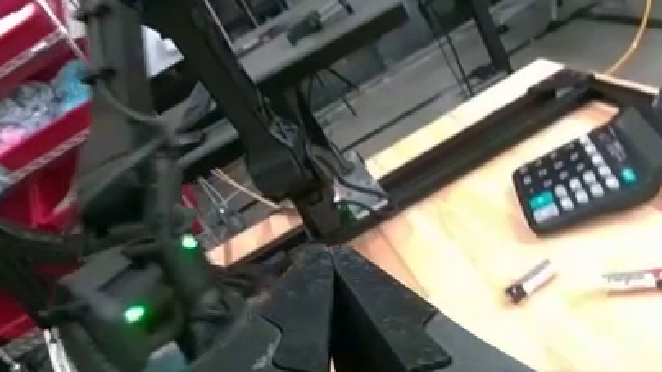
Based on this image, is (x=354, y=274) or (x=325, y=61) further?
(x=325, y=61)

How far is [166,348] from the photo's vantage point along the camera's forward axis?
15.08 inches

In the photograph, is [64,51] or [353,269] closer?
[353,269]

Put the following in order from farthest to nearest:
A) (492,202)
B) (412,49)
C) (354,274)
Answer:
(412,49) → (492,202) → (354,274)

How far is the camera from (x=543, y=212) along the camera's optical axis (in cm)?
53.7

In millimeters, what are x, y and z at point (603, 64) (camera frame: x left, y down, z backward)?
(-1245, -559, -2542)

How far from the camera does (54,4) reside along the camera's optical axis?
205.6 centimetres

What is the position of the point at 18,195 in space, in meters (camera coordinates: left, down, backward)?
(1.387, 0.044, -2.239)

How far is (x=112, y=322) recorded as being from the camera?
1.014ft

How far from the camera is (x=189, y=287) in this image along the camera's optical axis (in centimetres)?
37.9

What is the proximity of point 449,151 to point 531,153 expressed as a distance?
105mm

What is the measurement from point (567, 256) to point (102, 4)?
18.22 inches

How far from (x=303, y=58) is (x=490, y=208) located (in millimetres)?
600

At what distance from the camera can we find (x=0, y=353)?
2450 mm

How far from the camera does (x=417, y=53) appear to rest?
12.685 feet

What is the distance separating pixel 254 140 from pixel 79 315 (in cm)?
31.9

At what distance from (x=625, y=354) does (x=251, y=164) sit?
39.6 centimetres

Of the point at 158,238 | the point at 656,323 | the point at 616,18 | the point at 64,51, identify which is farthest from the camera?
the point at 616,18

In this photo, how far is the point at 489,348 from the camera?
2.64 inches

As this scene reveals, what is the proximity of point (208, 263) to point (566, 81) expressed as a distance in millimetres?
538

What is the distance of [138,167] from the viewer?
0.370 m

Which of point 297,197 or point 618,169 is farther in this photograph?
point 297,197

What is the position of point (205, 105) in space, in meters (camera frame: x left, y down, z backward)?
(0.309, -0.197, -1.282)
